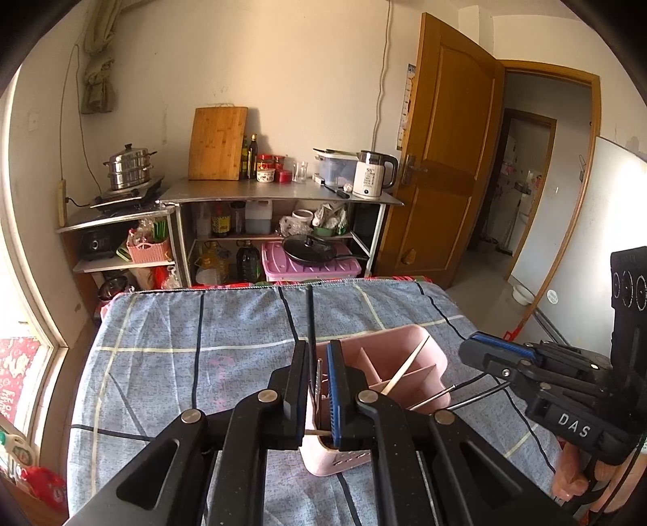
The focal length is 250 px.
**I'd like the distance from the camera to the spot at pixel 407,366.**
around 8.4 inches

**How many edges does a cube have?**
A cube has 12 edges.

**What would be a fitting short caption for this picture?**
Robot gripper reaching towards a pink utensil holder

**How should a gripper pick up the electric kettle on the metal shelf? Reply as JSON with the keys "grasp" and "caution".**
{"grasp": "close around the dark side handle and lift it upright", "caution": "keep it level in case it holds hot water"}

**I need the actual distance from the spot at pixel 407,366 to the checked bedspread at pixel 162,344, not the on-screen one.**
around 14.5 inches

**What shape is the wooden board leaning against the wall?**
Rectangular

